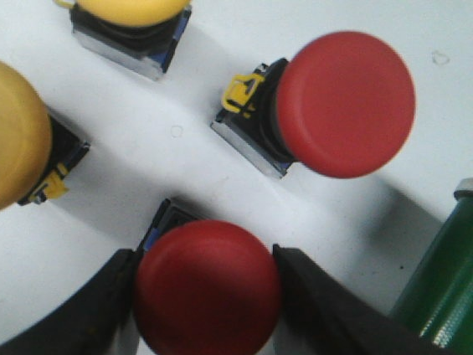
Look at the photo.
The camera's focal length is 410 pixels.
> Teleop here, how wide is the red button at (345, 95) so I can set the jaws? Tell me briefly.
Roughly 1.5 inches.
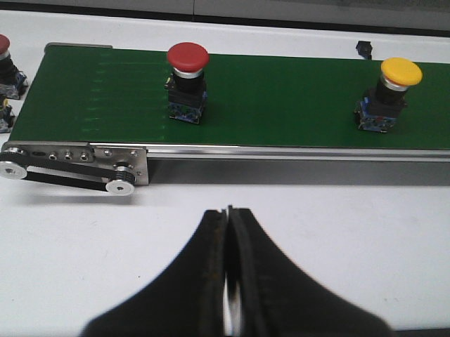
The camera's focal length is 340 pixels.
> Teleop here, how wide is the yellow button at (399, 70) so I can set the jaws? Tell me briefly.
Roughly 1.5 inches.
